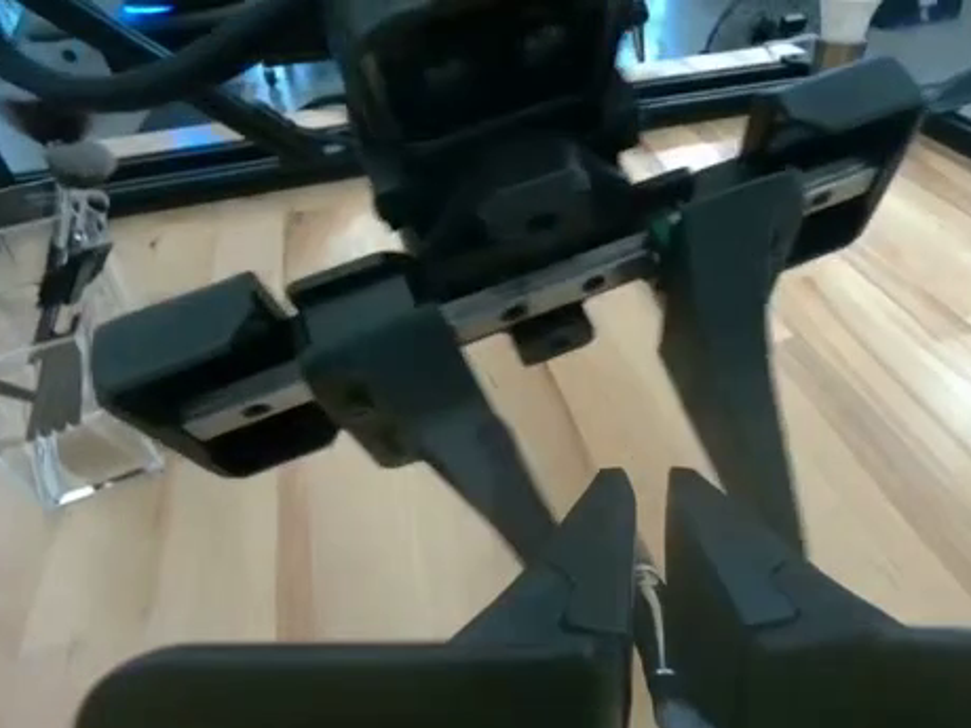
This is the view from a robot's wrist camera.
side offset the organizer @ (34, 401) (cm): left 24.8
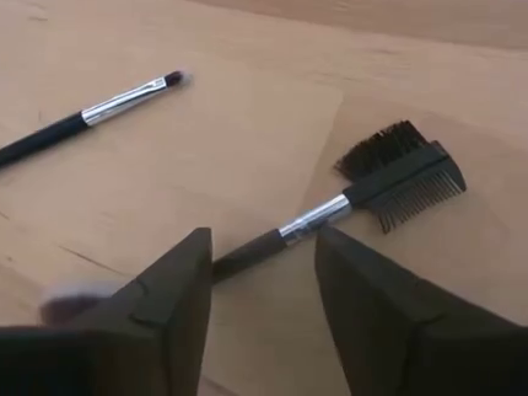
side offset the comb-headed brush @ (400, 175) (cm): right 3.5
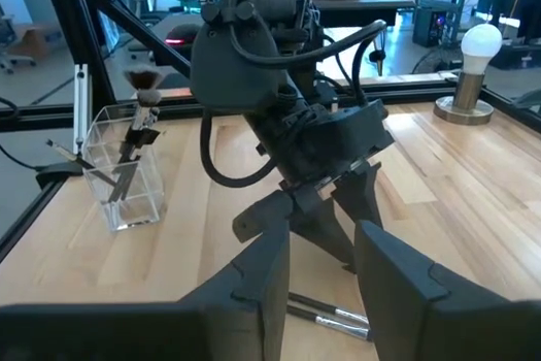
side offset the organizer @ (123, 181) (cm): left 19.3
